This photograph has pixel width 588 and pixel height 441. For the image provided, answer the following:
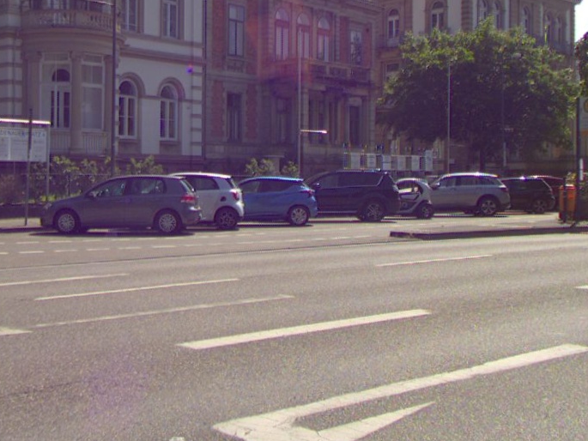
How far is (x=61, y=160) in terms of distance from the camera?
2615 cm

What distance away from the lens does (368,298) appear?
9599mm

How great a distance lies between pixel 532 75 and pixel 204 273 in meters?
41.9

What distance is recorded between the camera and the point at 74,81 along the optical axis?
30031mm

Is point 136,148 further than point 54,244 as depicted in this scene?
Yes

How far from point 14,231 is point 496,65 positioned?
35.4m

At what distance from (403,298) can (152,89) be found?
28626 millimetres

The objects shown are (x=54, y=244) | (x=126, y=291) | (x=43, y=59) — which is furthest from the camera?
(x=43, y=59)

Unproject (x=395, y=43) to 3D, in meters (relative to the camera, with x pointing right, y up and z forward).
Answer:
(7.56, 13.14, 67.10)

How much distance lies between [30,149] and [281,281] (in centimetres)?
1665

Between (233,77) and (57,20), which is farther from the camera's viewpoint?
(233,77)

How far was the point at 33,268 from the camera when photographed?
1272cm

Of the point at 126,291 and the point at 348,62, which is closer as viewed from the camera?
the point at 126,291

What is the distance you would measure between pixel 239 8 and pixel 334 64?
548 centimetres

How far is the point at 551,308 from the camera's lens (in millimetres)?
9103

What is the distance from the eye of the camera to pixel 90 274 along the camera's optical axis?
11.7m

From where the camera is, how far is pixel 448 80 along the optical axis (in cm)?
5219

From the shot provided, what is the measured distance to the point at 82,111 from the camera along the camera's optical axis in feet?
107

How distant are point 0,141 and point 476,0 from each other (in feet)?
151

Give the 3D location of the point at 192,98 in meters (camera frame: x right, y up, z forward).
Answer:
(-4.64, 5.35, 38.58)

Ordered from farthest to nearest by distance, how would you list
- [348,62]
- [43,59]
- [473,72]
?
1. [473,72]
2. [348,62]
3. [43,59]

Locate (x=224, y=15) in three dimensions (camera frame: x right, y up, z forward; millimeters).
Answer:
(-3318, 9355, 40107)

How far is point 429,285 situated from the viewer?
10.8m
